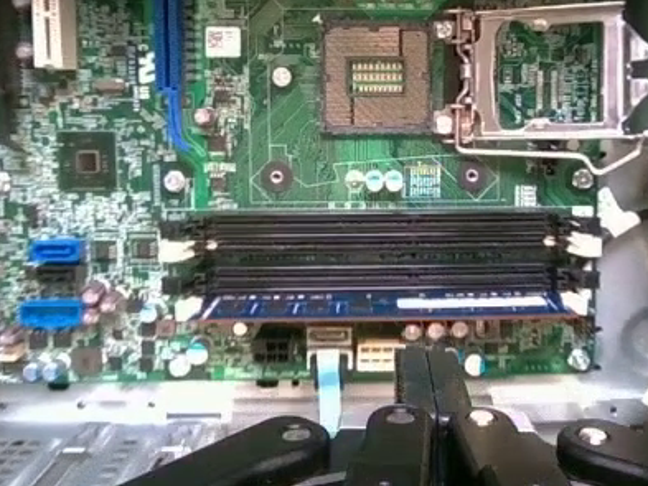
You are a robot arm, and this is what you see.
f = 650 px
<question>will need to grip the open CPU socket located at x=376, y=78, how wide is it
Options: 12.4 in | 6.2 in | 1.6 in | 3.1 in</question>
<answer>1.6 in</answer>
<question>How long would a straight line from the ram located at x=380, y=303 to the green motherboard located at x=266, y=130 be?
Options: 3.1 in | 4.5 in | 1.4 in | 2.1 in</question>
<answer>3.1 in</answer>
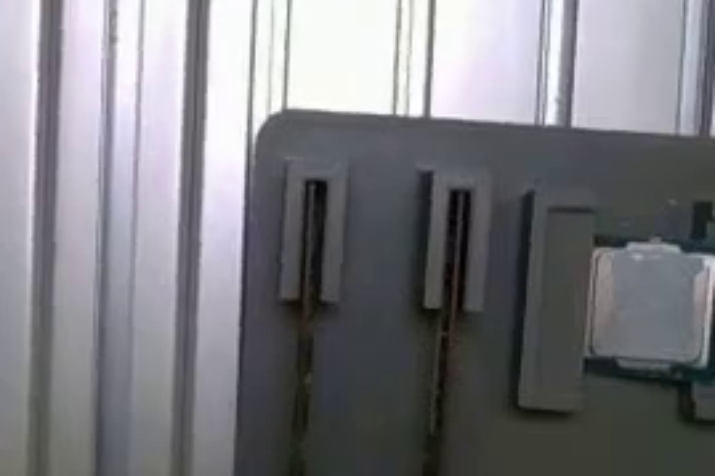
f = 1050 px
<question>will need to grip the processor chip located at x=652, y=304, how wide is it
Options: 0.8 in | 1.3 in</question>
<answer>1.3 in</answer>
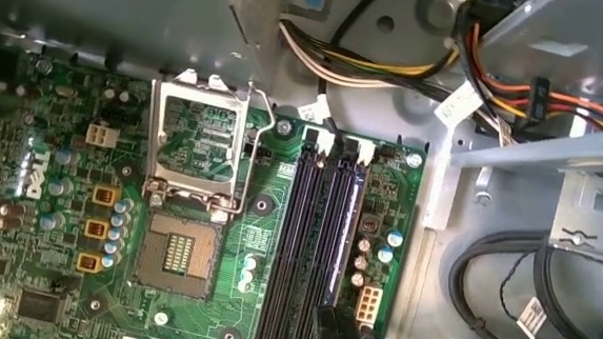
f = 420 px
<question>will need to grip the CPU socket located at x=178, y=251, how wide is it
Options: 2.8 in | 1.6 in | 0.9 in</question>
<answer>1.6 in</answer>
